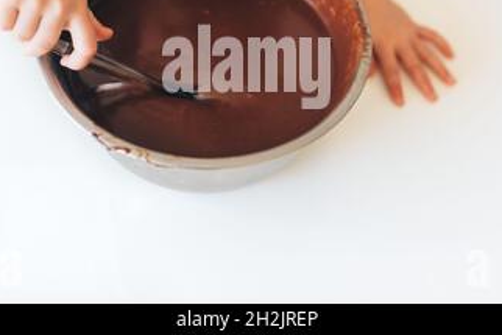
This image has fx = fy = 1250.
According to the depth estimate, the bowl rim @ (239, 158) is 88.7 centimetres from the camera.
